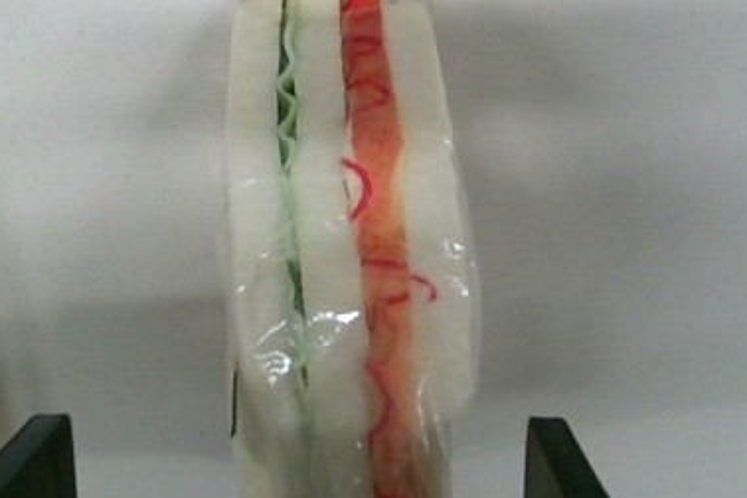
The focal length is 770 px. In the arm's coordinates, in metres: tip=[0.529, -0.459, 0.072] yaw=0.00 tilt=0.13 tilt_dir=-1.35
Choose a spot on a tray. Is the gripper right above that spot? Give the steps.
Tray: at (716, 14)
Where the gripper would land: (306, 427)
Error right in the picture: about 0.112 m
Error up in the picture: about 0.079 m
Picture right, in the arm's axes = (cos(yaw), sin(yaw)) = (cos(0.00), sin(0.00)) = (1.000, 0.000)
Picture up, in the arm's axes = (-sin(yaw), cos(yaw)) = (0.000, 1.000)
Move = error right * picture right + error up * picture up = 0.112 * (1.000, 0.000) + 0.079 * (0.000, 1.000) = (0.112, 0.079) m
Goal = tip + move = (0.529, -0.459) + (0.112, 0.079) = (0.641, -0.380) m
Distance to move = sqrt(0.112^2 + 0.079^2) = 0.137 m
Lined up (within 0.02 m)? 0.137 >= 0.02, so no
